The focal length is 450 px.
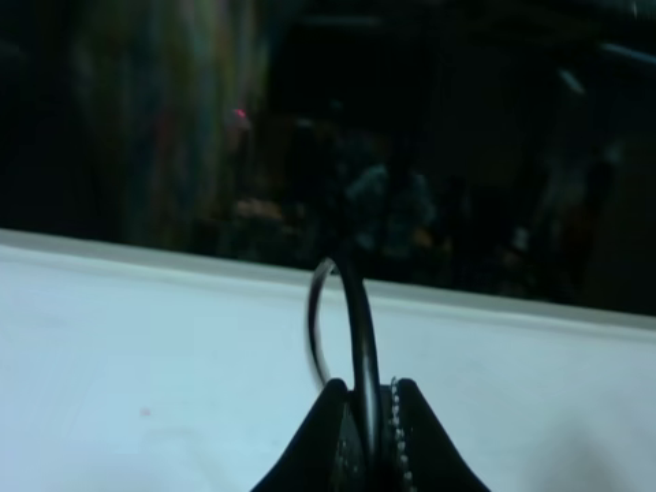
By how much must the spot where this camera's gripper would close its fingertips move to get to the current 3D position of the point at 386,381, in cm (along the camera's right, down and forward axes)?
(7.5, 16.1, 53.5)

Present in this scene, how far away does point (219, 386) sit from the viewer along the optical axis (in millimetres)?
616

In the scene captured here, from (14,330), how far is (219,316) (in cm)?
24.5

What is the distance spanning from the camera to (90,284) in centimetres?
57.4

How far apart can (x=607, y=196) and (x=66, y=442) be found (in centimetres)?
88.4

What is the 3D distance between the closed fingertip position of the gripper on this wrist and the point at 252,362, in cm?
54.1

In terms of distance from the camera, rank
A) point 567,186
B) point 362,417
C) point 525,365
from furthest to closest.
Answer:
point 567,186 > point 525,365 > point 362,417

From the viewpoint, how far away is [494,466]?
67.5cm

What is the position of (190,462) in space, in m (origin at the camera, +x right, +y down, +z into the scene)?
(-0.191, 0.304, 0.641)

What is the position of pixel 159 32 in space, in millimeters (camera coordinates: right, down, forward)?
(-220, -282, 606)

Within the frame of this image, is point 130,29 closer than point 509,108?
Yes

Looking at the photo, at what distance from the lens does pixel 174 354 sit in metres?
0.60

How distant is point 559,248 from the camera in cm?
70.6

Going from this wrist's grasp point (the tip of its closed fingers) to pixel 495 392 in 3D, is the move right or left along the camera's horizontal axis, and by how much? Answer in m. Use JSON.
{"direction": "right", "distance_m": 0.243}

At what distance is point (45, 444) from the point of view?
0.62 m

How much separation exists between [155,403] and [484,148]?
0.60 metres

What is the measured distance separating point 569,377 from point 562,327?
88 mm

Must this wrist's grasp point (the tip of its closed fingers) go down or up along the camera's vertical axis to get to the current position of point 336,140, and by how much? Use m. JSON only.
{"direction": "up", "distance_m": 0.188}

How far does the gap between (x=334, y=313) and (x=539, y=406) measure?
0.36m

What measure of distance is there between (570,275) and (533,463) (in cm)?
31.4

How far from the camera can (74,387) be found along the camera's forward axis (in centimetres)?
60.5

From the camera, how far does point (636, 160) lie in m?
0.69

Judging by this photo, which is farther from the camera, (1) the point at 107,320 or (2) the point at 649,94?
(2) the point at 649,94

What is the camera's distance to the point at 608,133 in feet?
2.21

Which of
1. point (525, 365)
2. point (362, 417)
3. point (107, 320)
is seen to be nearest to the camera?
point (362, 417)

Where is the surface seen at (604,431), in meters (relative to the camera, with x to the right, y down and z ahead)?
(0.450, 0.302, 0.675)

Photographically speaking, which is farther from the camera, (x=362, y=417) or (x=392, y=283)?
(x=392, y=283)
